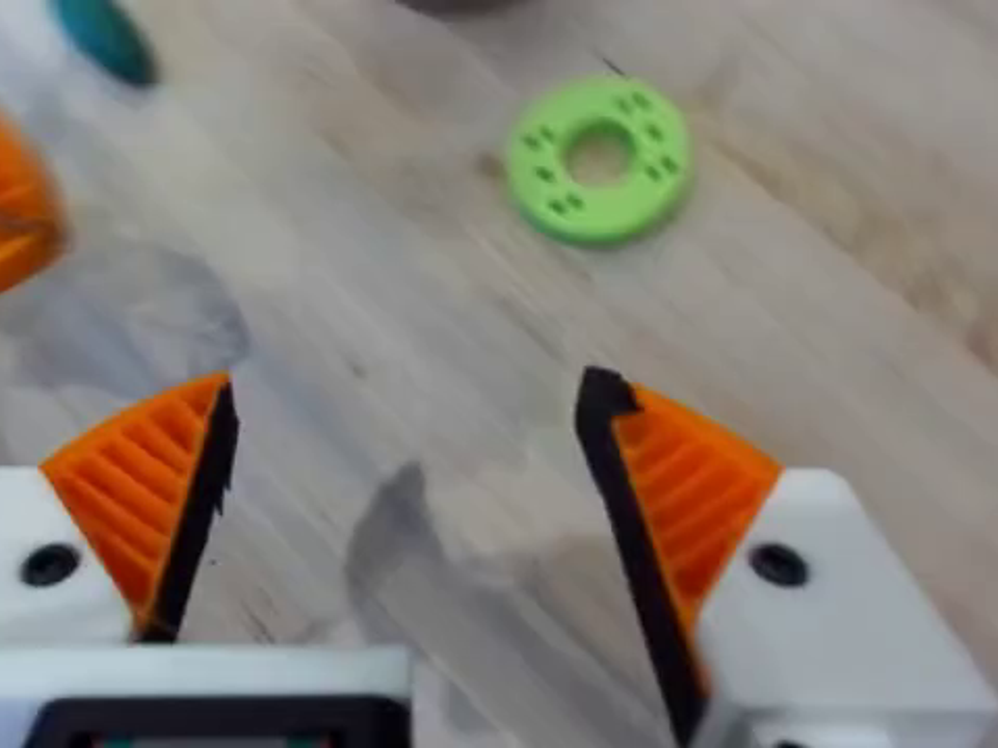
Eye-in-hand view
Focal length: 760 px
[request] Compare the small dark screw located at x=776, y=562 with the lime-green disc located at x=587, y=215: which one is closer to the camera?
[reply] The small dark screw.
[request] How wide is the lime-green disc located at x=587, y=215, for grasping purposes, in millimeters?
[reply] Probably around 89 millimeters.
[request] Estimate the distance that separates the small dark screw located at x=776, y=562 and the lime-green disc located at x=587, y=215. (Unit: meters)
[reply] The distance is about 0.272 meters.
